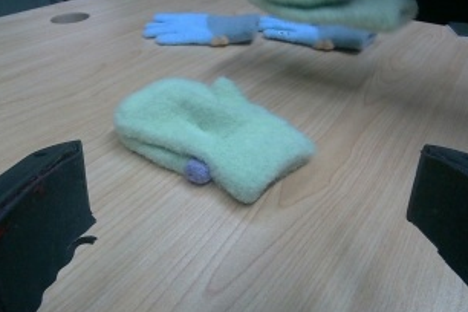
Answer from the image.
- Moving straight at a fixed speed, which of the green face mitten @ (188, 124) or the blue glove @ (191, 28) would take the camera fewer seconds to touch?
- the green face mitten
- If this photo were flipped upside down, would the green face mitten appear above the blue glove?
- yes
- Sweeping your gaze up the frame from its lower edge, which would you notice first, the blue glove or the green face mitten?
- the green face mitten
